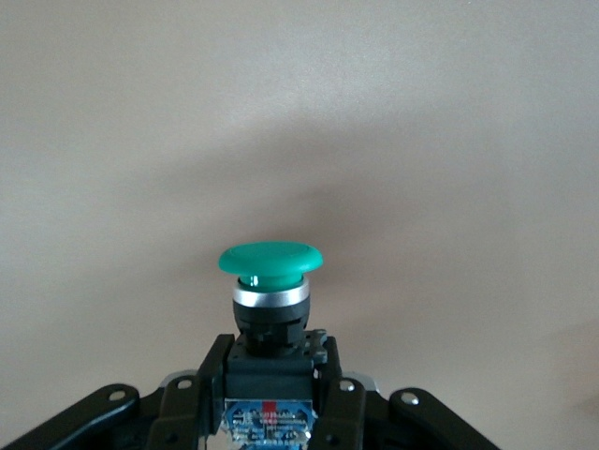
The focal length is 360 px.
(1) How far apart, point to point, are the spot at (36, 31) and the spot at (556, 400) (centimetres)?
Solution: 54.8 centimetres
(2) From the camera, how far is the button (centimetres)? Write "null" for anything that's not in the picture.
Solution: 12.8 centimetres
